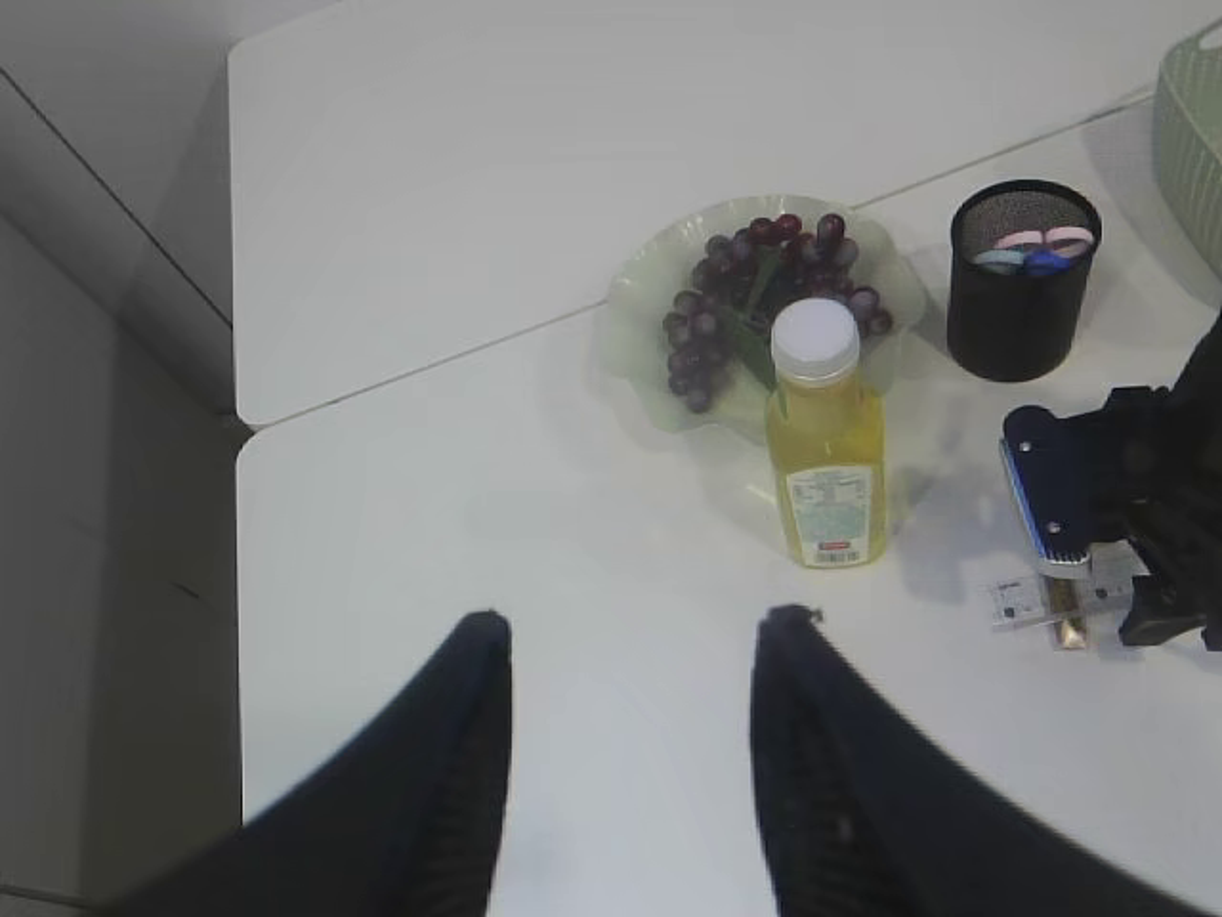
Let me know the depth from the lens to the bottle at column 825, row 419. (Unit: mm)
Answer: 457
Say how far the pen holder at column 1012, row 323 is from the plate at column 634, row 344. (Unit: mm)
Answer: 248
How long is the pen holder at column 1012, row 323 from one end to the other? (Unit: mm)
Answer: 126
